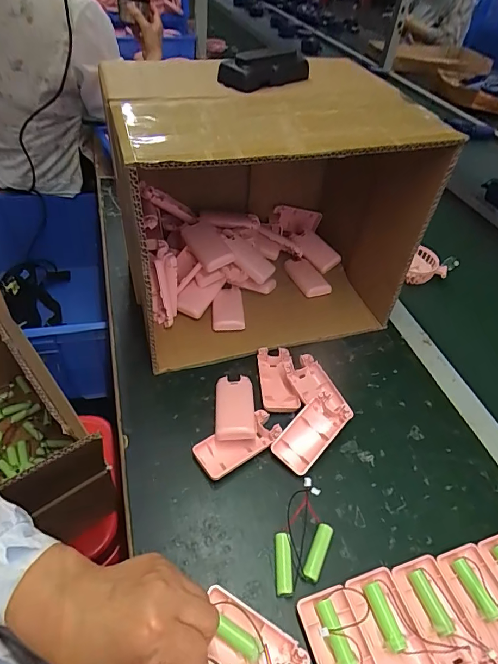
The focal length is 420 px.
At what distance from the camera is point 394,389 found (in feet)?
1.768

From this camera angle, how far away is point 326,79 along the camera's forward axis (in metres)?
0.540

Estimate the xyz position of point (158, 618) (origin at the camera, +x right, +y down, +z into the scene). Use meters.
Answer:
(-0.059, 0.187, 0.275)

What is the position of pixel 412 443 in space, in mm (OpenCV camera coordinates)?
(189, 128, 483)

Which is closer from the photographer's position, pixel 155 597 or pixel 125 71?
pixel 155 597

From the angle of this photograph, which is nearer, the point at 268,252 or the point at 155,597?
the point at 155,597

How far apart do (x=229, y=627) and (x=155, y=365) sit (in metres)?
0.281

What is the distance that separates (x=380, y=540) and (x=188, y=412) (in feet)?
0.790

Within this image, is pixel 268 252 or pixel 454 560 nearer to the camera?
pixel 454 560

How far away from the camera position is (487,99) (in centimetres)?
154.9

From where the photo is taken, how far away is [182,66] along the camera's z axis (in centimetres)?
56.2

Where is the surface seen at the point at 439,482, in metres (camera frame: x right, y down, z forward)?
(0.204, 0.162, 0.452)

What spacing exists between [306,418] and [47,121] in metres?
0.857

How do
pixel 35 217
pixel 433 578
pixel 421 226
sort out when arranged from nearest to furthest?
pixel 433 578 < pixel 421 226 < pixel 35 217

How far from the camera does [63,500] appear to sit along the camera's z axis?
1.798ft

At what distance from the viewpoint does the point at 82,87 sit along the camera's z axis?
0.826 meters

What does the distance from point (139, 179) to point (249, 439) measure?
0.408 meters

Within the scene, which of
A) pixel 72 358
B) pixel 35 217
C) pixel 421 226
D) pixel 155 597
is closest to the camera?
pixel 155 597

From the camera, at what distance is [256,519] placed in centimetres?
41.0

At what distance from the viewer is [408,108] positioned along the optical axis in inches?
18.30

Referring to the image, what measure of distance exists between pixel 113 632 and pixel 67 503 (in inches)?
12.69

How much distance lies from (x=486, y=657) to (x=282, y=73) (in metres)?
0.631

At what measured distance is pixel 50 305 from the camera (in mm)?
1094
